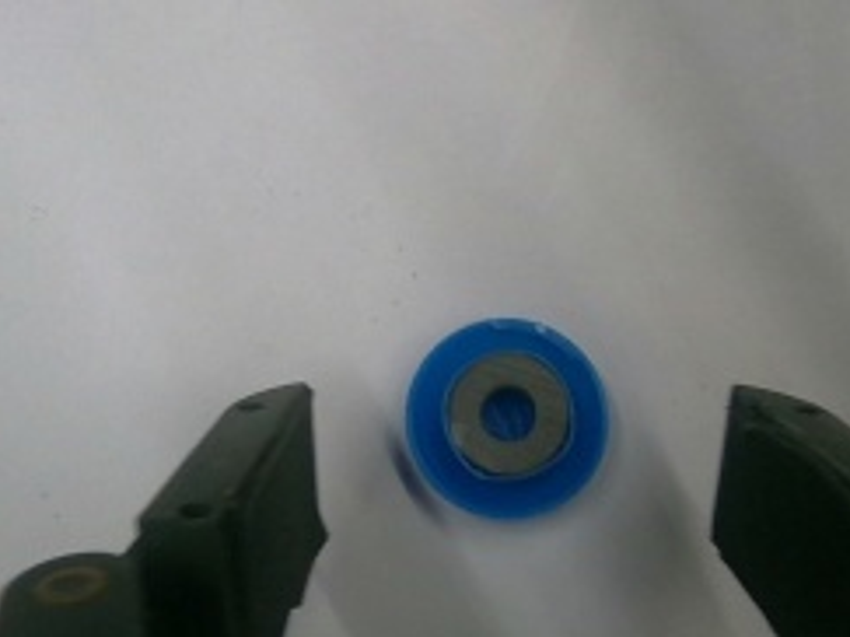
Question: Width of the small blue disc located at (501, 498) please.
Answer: About 2.9 cm, judging by the image.

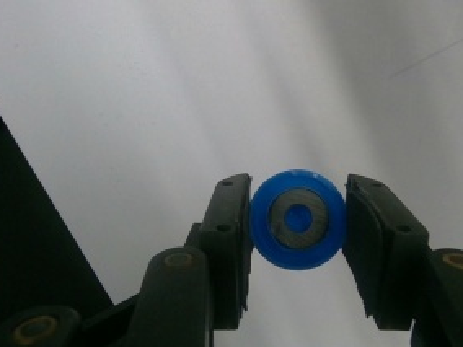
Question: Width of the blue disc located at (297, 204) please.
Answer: About 2.4 cm, judging by the image.

